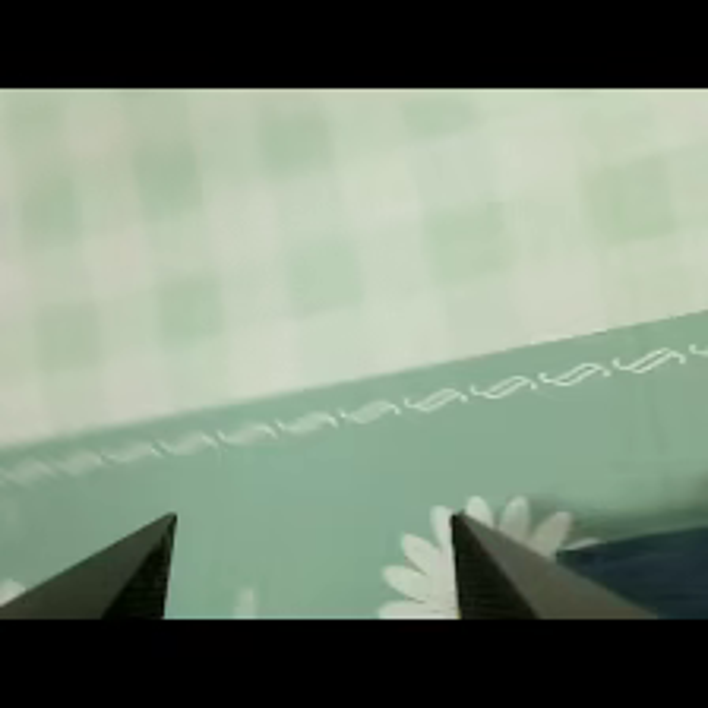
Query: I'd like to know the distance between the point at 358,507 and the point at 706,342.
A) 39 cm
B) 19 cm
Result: B) 19 cm
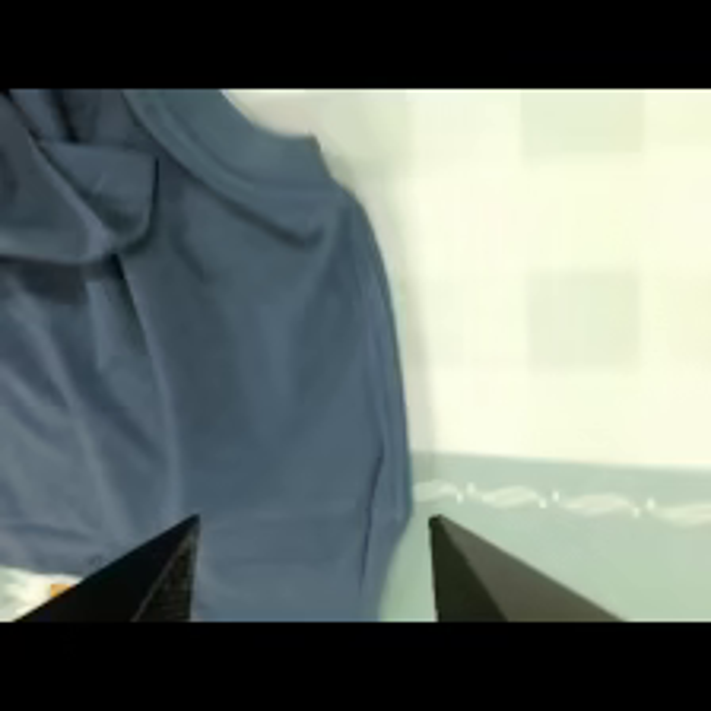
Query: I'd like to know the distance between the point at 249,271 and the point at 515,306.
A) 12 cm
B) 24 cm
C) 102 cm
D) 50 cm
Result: A) 12 cm
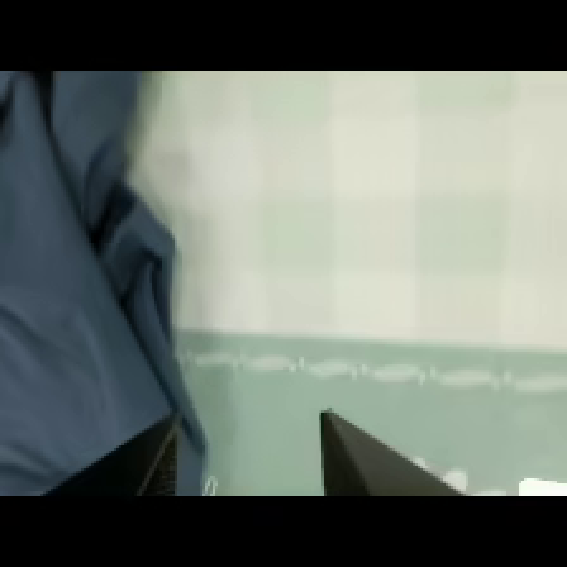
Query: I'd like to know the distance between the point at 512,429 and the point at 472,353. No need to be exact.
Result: 5 cm
